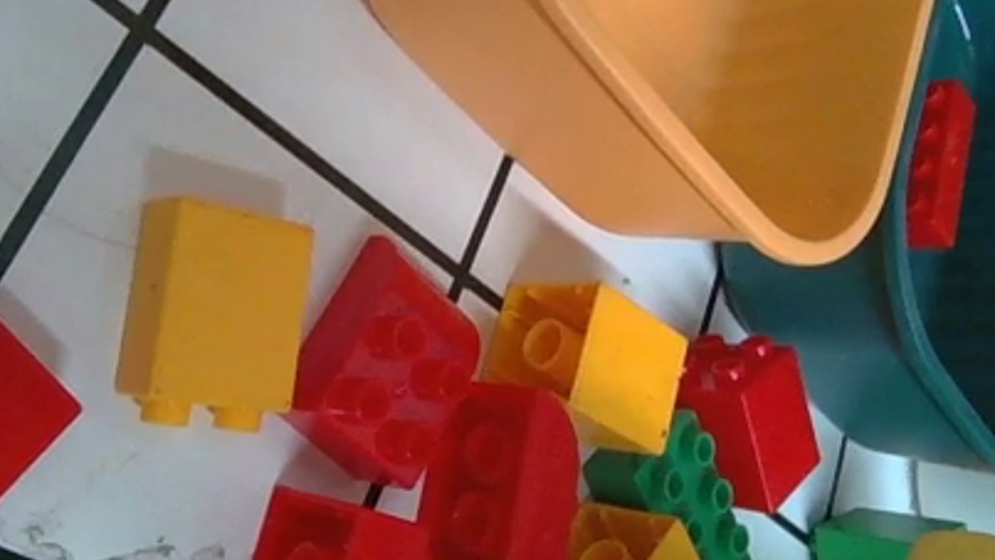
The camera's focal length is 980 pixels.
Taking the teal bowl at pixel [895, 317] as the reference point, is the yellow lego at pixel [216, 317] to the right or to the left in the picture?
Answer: left
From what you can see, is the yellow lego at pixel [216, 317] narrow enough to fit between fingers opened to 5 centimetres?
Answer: yes
